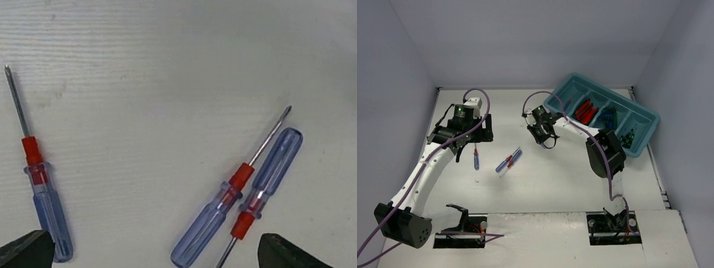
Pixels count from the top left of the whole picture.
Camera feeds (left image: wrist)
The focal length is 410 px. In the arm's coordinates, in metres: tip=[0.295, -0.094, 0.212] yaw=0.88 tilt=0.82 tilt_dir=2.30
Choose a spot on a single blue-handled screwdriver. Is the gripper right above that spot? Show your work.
Single blue-handled screwdriver: pixel (42, 198)
Where the gripper would land: (127, 198)
Gap right in the picture ≈ -0.066 m
Gap up in the picture ≈ 0.001 m
Picture right, in the arm's axes = (cos(yaw), sin(yaw)) = (cos(0.88), sin(0.88)) = (0.637, 0.771)
Picture up, in the arm's axes = (-sin(yaw), cos(yaw)) = (-0.771, 0.637)
Move = gap right × picture right + gap up × picture up = -0.066 × (0.637, 0.771) + 0.001 × (-0.771, 0.637) = (-0.043, -0.050) m
New position = tip + move = (0.295, -0.094) + (-0.043, -0.050) = (0.252, -0.144) m
Distance to move = √((-0.043)² + (-0.050)²) = 0.066 m
Lined up (within 0.02 m)? 0.066 ≥ 0.02, so no
